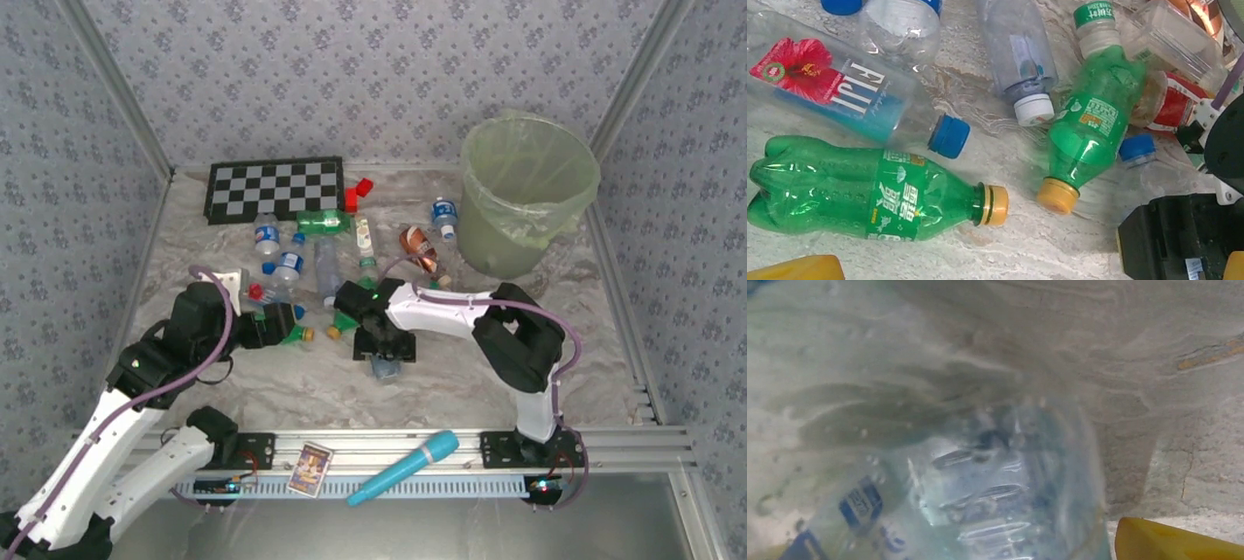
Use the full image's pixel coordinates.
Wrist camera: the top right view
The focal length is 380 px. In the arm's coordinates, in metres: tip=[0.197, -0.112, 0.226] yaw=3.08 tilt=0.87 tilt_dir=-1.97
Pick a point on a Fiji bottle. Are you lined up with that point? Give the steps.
Fiji bottle: at (827, 83)
Where the gripper would land if lowered straight down: (926, 274)
Error right in the image: about -0.080 m
Error up in the image: about 0.118 m
Image right, in the arm's axes = (cos(yaw), sin(yaw)) = (cos(3.08), sin(3.08)) = (-0.998, 0.062)
Image up, in the arm's axes = (-sin(yaw), cos(yaw)) = (-0.062, -0.998)
Move = error right * image right + error up * image up = -0.080 * (-0.998, 0.062) + 0.118 * (-0.062, -0.998) = (0.073, -0.123) m
New position = tip + move = (0.197, -0.112) + (0.073, -0.123) = (0.270, -0.235) m
Length of the move = sqrt(0.073^2 + (-0.123)^2) = 0.143 m
Lined up (within 0.02 m)? 0.143 >= 0.02, so no
